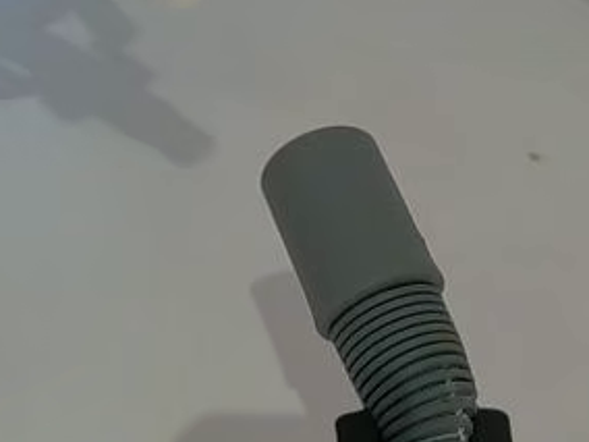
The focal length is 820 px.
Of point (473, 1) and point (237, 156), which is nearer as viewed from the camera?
point (237, 156)

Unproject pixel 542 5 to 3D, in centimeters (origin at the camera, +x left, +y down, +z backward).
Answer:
(-14.4, -12.5, -47.9)

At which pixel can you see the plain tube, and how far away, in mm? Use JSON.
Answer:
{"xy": [359, 247], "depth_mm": 174}

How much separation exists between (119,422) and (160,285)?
0.199ft

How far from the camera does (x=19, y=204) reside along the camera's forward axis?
11.82 inches

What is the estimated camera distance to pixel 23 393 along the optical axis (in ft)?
0.79

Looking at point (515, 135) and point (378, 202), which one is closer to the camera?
point (378, 202)

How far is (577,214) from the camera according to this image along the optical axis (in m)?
0.36

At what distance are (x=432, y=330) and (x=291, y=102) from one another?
0.784 ft

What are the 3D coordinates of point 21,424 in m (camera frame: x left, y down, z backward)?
(0.075, 0.057, -0.231)

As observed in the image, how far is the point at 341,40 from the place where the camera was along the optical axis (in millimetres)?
434

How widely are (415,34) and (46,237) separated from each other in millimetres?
238

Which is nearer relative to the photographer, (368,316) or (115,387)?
(368,316)

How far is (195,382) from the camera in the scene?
0.25 meters

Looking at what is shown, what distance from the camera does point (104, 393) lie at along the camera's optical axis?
24.2 cm

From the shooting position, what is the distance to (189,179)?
0.33 meters

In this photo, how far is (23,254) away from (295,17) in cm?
21.6

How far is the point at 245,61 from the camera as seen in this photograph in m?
0.41
